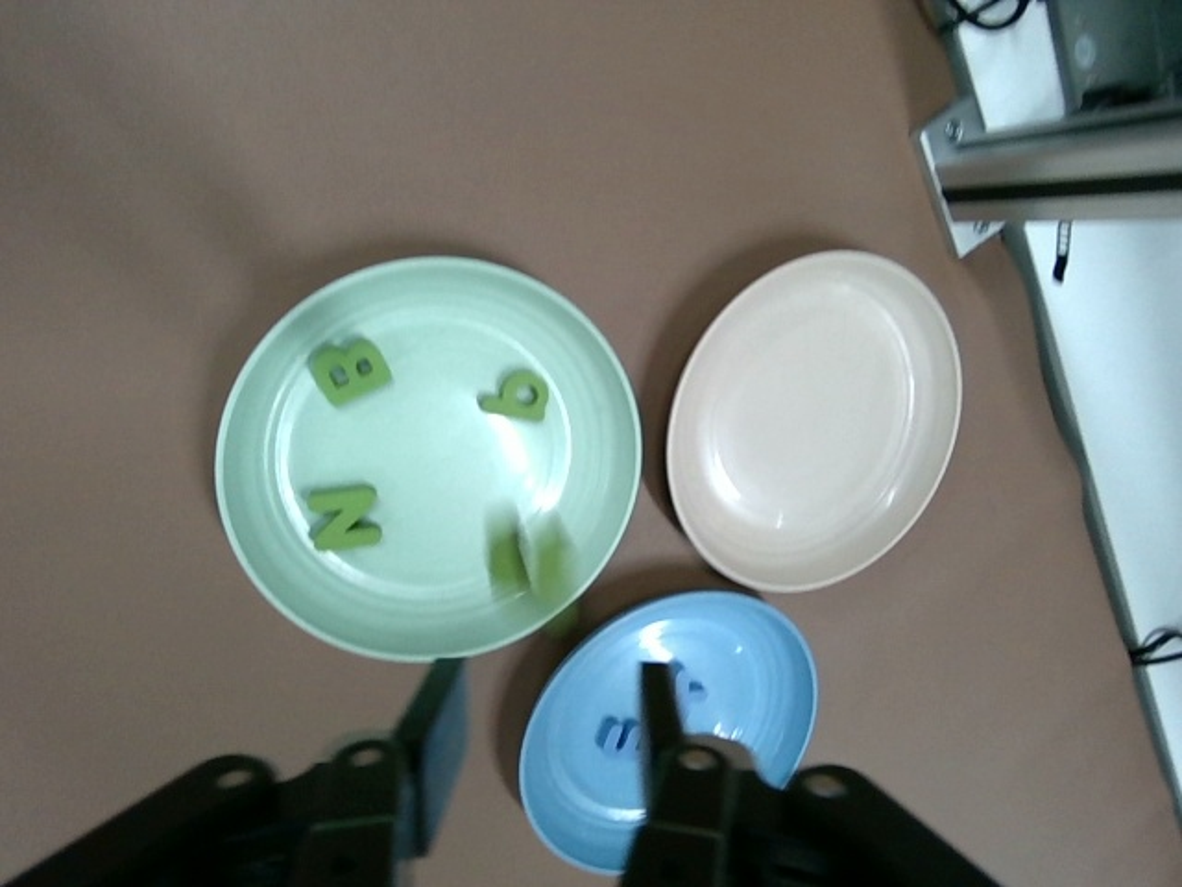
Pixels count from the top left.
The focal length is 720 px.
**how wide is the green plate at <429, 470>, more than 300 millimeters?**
No

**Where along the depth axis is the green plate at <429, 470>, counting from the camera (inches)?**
The green plate at <429, 470> sits 14.0 inches from the camera.

